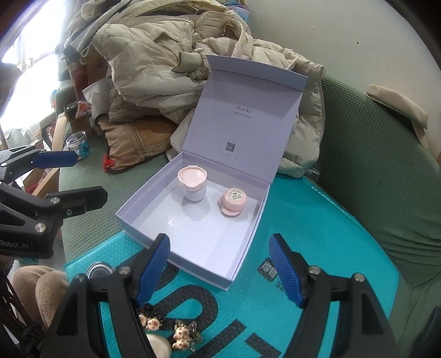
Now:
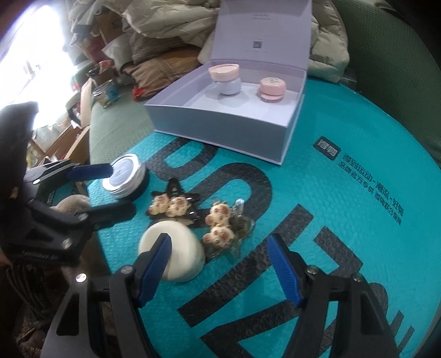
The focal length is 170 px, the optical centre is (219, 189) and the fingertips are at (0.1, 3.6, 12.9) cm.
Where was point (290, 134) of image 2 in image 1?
[241, 262]
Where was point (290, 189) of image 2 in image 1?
[231, 308]
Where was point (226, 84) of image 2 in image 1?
[191, 194]
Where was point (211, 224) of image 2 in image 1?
[176, 339]
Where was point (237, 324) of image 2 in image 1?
out of view
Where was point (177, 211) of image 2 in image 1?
[153, 329]
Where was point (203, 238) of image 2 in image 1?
[173, 346]
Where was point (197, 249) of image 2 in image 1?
[169, 351]
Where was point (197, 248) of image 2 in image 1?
[169, 351]
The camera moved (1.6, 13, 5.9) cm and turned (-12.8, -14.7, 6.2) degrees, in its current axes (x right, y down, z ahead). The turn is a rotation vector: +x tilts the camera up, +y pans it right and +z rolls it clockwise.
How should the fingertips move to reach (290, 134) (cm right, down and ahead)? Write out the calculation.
Match in image 1: (241, 262)
Lens distortion: too large to triangulate
Depth ≈ 20.4 cm
Right of the camera ≈ 9.6 cm
Down from the camera ≈ -7.4 cm
Offset = (right, down, depth) − fingertips = (9.6, -7.4, 20.4) − (0.1, 3.6, 12.9) = (9.5, -11.0, 7.5) cm
Between the fingers? no
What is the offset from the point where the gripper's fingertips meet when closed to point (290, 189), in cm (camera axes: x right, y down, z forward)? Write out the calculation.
Match in image 1: (231, 308)
Lens distortion: too large to triangulate
Depth ≈ 18.1 cm
Right of the camera ≈ 8.1 cm
Down from the camera ≈ 0.0 cm
Offset = (right, down, depth) − fingertips = (8.1, 0.0, 18.1) − (0.1, 3.6, 12.9) = (8.0, -3.6, 5.2) cm
Between the fingers? no
